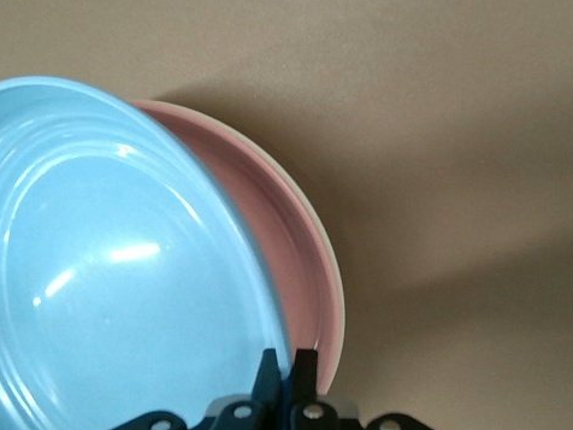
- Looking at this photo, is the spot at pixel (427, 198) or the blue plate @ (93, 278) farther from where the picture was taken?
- The spot at pixel (427, 198)
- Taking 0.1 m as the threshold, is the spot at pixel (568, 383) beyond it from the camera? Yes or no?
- Yes
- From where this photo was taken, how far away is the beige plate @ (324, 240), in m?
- 0.207 m
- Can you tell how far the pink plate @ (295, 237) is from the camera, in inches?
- 8.4 in
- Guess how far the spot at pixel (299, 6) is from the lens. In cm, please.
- 21.1 cm
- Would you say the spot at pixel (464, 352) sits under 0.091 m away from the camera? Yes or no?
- No
